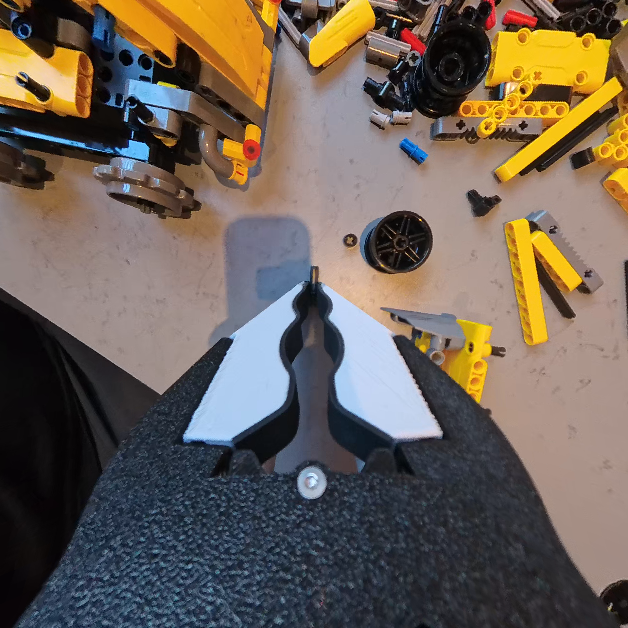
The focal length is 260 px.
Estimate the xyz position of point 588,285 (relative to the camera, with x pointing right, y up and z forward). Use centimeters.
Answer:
(15.2, 1.6, 14.6)

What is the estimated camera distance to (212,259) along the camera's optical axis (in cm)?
15.2

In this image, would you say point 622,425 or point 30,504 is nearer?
point 622,425

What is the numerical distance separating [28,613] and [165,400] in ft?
0.128

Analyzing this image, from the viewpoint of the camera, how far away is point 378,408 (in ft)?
0.232

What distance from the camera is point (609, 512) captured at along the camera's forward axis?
0.171 m

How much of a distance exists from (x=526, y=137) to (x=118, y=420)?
366 millimetres

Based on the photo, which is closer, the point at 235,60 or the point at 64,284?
the point at 235,60

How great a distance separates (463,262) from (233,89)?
142 mm

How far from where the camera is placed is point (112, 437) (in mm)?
244

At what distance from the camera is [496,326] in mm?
157

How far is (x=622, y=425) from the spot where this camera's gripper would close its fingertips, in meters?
0.210

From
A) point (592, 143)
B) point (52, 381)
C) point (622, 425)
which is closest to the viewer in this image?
point (592, 143)

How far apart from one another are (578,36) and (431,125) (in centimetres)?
8.2

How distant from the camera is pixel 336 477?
52 millimetres

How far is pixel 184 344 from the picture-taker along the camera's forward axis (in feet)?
0.516

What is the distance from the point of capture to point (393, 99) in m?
0.136

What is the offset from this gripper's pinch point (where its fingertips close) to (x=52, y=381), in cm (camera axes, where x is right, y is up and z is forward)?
(-23.7, -7.5, 8.6)

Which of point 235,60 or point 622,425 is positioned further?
point 622,425

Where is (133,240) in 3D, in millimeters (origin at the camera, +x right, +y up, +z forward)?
(-102, 42, 150)

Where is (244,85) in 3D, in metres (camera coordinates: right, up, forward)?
(-0.028, 0.093, 0.108)

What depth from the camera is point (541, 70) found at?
13.2cm

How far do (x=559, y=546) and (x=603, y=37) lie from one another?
225mm

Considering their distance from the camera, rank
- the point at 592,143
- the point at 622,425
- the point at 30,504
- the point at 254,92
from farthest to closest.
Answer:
the point at 30,504 → the point at 622,425 → the point at 592,143 → the point at 254,92

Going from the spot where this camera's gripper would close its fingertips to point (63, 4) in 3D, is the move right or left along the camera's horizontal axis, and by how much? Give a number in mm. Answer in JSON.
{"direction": "left", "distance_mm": 95}

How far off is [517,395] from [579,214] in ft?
0.360

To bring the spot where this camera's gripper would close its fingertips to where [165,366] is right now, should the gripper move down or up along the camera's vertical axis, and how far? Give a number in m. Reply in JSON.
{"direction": "down", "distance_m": 0.045}
